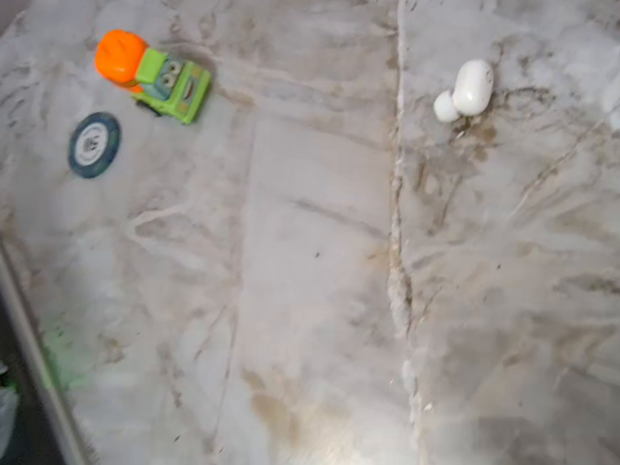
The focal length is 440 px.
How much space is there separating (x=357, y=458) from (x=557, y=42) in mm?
184

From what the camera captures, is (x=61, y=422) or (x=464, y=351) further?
(x=61, y=422)

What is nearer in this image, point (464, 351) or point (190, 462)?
point (464, 351)

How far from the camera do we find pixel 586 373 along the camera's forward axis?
14.1 centimetres

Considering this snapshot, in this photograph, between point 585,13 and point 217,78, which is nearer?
point 585,13

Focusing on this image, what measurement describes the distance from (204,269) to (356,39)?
0.439 ft

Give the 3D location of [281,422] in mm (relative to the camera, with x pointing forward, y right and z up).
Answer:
(194, -12, -80)

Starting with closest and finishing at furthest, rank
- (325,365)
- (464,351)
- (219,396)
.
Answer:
1. (464,351)
2. (325,365)
3. (219,396)

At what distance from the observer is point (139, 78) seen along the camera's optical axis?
0.256 meters

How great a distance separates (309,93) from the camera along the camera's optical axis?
0.240 meters

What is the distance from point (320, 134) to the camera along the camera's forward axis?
0.751 ft

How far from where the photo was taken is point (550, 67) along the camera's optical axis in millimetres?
181

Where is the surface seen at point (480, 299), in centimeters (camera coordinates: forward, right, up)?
(16.7, 6.9, -2.5)

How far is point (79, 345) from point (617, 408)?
0.269 metres

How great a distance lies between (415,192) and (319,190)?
0.160 ft

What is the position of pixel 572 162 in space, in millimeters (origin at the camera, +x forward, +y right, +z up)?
(165, 105, 26)

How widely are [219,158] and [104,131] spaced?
9.0 cm

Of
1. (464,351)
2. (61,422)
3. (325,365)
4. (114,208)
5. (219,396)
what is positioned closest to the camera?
(464,351)

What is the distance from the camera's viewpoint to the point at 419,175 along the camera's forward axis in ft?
0.644

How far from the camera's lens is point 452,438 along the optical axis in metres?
0.157

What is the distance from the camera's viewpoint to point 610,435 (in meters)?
0.132

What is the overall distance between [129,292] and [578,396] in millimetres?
228

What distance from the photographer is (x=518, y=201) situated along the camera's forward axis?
171mm
